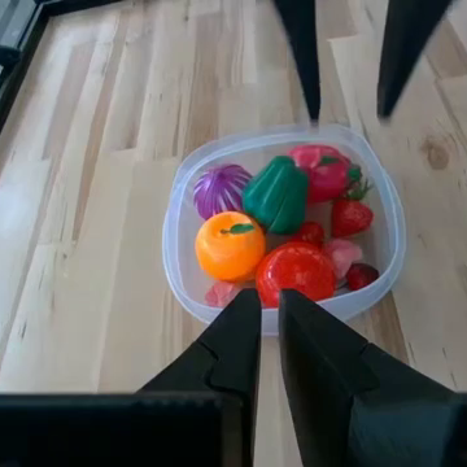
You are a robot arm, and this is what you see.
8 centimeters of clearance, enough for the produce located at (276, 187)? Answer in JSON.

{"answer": true}

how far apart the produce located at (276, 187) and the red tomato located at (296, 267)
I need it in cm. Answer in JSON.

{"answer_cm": 6.2}

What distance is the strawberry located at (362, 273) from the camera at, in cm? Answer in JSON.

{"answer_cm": 29.5}

